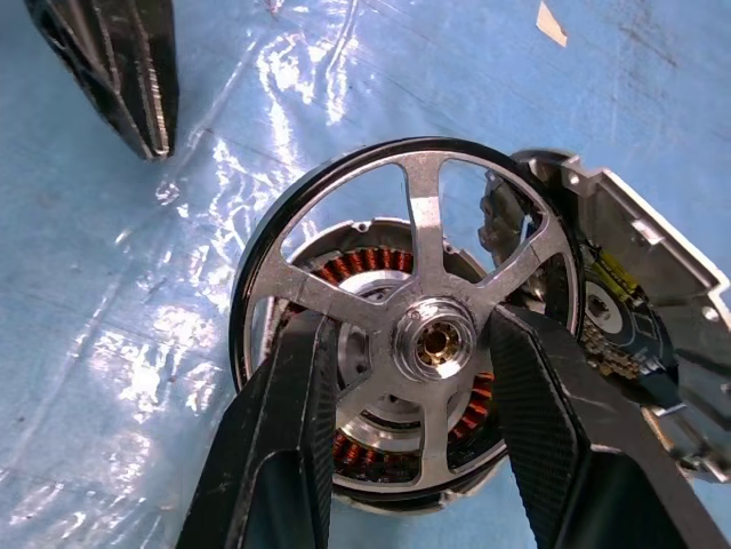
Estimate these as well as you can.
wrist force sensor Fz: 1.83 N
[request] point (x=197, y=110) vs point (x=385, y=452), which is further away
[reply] I think point (x=197, y=110).
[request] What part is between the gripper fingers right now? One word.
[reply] Rotor
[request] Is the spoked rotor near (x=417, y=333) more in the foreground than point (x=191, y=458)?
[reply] yes
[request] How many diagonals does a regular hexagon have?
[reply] A regular hexagon has nine diagonals.
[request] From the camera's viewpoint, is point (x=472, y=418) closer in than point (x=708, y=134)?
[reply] yes
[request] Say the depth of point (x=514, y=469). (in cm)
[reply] The camera is 8.1 centimetres from point (x=514, y=469).
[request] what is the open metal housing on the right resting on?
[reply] a blue plastic-covered surface
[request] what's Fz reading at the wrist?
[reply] 1.83 N
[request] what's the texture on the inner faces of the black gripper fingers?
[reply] fine ridged grip texture
